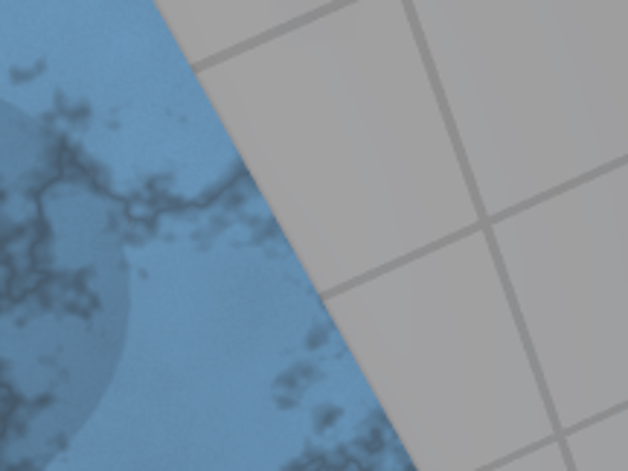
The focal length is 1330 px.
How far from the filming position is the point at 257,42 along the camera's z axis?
240 mm

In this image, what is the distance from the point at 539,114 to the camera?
25.8cm

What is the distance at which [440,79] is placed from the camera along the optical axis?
0.823 feet

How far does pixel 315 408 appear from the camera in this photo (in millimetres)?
266

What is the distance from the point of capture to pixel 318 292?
0.259m

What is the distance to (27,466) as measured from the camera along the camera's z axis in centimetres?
25.5

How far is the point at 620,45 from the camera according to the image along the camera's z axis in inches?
10.13

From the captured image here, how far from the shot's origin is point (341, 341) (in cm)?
26.3

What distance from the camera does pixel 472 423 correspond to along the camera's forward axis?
0.277 m
